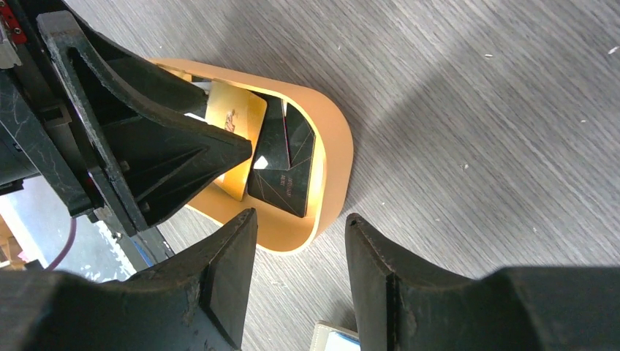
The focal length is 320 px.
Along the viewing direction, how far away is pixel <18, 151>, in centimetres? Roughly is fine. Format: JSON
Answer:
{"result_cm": 13}
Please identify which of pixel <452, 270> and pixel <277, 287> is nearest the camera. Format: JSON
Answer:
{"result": "pixel <452, 270>"}
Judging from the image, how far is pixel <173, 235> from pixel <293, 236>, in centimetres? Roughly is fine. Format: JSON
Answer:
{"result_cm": 19}
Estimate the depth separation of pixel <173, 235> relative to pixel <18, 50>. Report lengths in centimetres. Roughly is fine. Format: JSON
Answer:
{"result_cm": 22}
